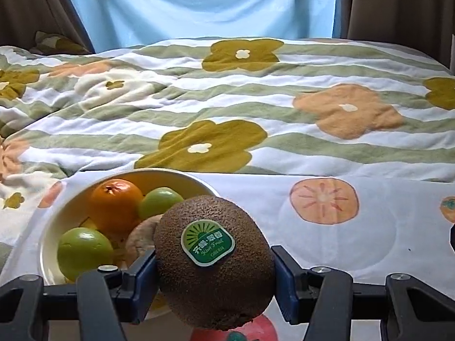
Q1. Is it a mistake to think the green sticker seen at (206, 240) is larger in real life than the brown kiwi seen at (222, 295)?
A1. yes

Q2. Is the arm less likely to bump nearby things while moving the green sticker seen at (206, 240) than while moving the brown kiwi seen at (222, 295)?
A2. yes

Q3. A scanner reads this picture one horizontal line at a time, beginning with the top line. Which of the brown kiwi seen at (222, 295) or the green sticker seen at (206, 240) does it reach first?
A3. the green sticker

